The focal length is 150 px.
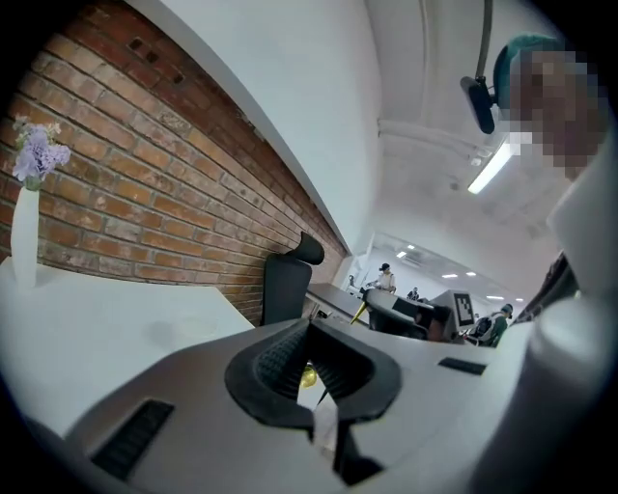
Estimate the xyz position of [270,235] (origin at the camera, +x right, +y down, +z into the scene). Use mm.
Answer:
(-229, -65, 860)

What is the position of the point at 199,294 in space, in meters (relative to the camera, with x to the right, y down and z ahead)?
(-0.444, 0.195, 0.497)

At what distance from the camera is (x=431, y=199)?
8.454 ft

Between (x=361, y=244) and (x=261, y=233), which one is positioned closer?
(x=261, y=233)

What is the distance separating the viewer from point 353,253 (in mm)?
2833

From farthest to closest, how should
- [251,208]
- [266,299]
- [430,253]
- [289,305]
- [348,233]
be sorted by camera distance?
[430,253], [348,233], [289,305], [266,299], [251,208]

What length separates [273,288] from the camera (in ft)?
2.671

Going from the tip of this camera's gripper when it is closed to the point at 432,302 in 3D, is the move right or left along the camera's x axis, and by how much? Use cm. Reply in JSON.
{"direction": "right", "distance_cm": 20.7}

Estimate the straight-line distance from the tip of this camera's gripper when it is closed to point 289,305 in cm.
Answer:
92.6

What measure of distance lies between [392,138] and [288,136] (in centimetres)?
180.3

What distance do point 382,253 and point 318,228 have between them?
493.4 centimetres

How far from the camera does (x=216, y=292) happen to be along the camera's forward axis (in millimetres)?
579

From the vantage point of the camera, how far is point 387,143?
1.896 m

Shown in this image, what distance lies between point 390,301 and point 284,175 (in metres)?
0.781

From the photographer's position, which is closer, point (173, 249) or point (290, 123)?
point (173, 249)

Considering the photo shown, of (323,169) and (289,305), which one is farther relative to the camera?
(289,305)

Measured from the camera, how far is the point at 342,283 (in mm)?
2833

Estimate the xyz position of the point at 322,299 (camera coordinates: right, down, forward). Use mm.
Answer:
(129, 527, 1400)

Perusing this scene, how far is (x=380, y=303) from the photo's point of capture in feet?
0.621

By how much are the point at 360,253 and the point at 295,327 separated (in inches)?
117.15

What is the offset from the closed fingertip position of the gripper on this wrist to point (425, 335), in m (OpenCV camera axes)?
(0.163, 0.078, 0.052)

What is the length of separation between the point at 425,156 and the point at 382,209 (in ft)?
4.557

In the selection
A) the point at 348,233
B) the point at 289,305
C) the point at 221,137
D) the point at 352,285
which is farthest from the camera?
the point at 352,285

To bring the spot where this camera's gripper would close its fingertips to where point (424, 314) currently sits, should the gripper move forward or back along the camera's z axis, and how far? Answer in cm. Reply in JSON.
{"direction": "forward", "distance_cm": 6.1}

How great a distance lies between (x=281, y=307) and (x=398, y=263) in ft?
18.075

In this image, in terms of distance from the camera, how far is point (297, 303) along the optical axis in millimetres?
1054

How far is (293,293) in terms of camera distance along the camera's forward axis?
98.6 centimetres
